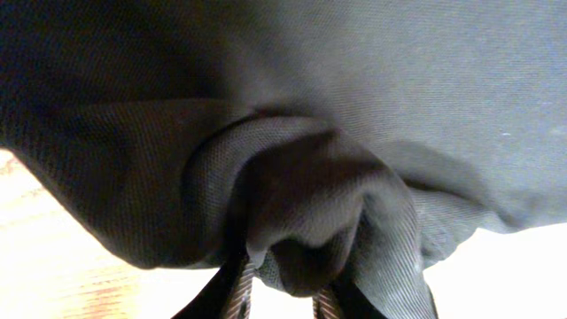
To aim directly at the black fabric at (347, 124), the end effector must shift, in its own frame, up.
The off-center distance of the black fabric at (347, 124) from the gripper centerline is 0.025 m right.
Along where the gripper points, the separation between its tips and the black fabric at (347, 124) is 0.036 m.
